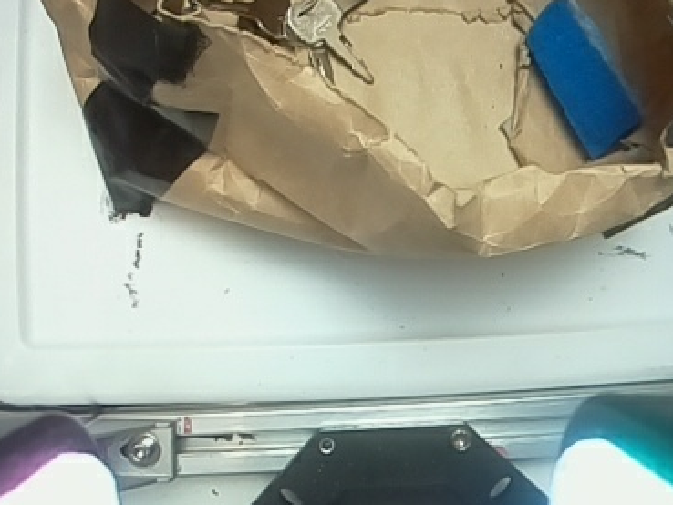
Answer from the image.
What is the distance between the camera and the spot at (22, 361)? In millimetres, please. Leave out the unit.
Answer:
297
Taking 400 mm as the threshold, is the white plastic lid at (363, 319) beyond it from the camera?
Answer:
No.
what depth is the spot at (110, 150) at
In millimetres, please. Leave out the unit.
Answer:
250
Report the point-to-point distance between the spot at (154, 57) and the white plastic lid at (363, 319). In millimetres, please. Leave out the unit.
Answer:
166
How far from the spot at (449, 378) is the spot at (22, 361)? In millimetres, please. Leave out the unit.
Answer:
216
